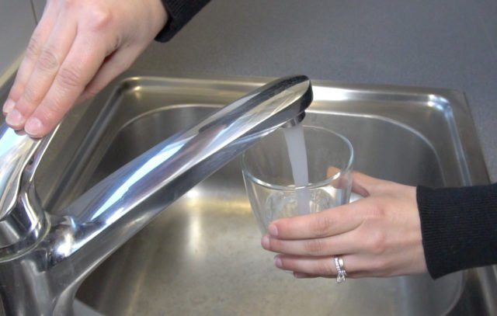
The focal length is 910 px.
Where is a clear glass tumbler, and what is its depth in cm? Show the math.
Position in the image: (297, 172)
Edge pixels: (247, 191), (352, 152)
Apparent size = sqrt((352 - 247)**2 + (191 - 152)**2) = 112 px
Real size ~ 8.3 cm
Distance from the camera = focal length * real size / apparent size = 910 * 8.3 / 112 = 67.4 cm
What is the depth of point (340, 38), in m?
0.89
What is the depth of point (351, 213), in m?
0.59
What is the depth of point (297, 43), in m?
0.88
